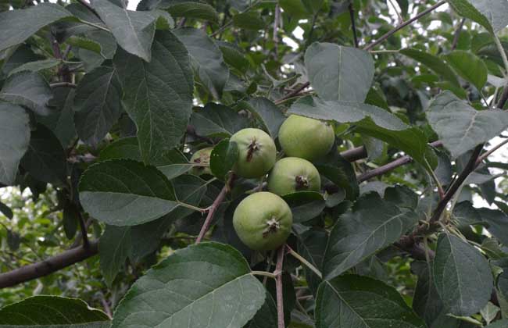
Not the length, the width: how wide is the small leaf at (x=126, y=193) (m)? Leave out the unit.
0.047
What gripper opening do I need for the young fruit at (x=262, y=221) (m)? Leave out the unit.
0.040
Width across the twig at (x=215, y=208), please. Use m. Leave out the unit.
0.005
